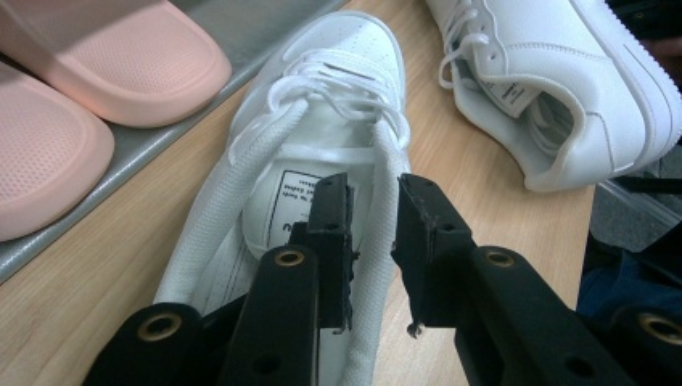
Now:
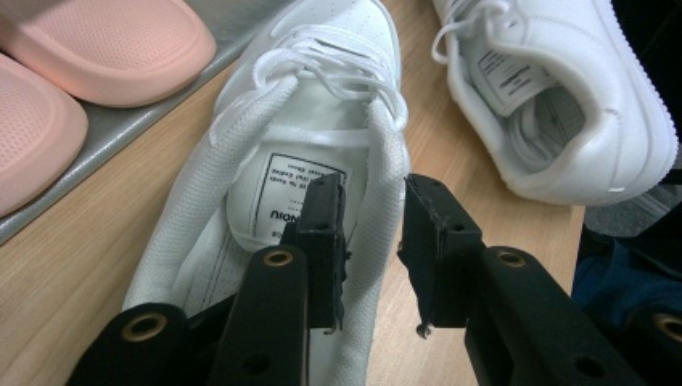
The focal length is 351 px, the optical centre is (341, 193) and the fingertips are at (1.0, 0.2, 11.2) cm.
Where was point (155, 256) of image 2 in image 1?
[179, 265]
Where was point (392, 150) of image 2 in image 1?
[395, 167]
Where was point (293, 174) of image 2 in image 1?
[304, 189]
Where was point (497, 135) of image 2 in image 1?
[512, 133]
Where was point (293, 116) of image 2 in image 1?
[304, 136]
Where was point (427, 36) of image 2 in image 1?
[431, 54]
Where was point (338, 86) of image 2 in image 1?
[345, 106]
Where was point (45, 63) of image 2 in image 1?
[78, 89]
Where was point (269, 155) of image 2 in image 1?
[281, 171]
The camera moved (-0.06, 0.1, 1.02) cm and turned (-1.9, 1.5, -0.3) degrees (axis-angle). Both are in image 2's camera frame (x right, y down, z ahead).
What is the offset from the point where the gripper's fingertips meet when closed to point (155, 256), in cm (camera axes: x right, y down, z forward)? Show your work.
Same point in image 1: (179, 265)
Lens distortion: small
Corrected for the turn = (179, 265) rotated by (1.9, -1.5, 0.3) degrees = (168, 253)
Disparity in x = 168 - 155 = 13 px
Pixels from centre = 168 - 341 = -173 px
Depth = (focal length * move right - pixels from centre * move ahead) / disparity = (351 * (-0.06) - (-173) * 1.02) / 13 = (-21.06 - (-176.46)) / 13 = 155.4 / 13 = 12.0 cm
Right of the camera = (x - centre x) * depth / focal length = (155 - 341) * 12.0 / 351 = -6.4 cm
Down from the camera = (y - centre y) * depth / focal length = (256 - 193) * 12.0 / 351 = 2.2 cm
From the fingertips = (right, down, depth) - fingertips = (-6.4, 2.2, 12.0) - (1.0, 0.2, 11.2) = (-7.4, 2.0, 0.8) cm
Between the fingers? no
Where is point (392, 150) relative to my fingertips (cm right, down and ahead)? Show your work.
Same point in image 1: (395, 167)
Lens distortion: small
Corrected for the turn = (395, 167) rotated by (1.9, -1.5, 0.3) degrees = (386, 156)
Disparity in x = 386 - 392 = -6 px, too small to triangulate
Estimated depth ~ 12.4 cm
Right of the camera = (x - centre x) * depth / focal length = (392 - 341) * 12.4 / 351 = 1.8 cm
Down from the camera = (y - centre y) * depth / focal length = (150 - 193) * 12.4 / 351 = -1.5 cm
From the fingertips = (right, down, depth) - fingertips = (1.8, -1.5, 12.4) - (1.0, 0.2, 11.2) = (0.8, -1.7, 1.2) cm
Between the fingers? no
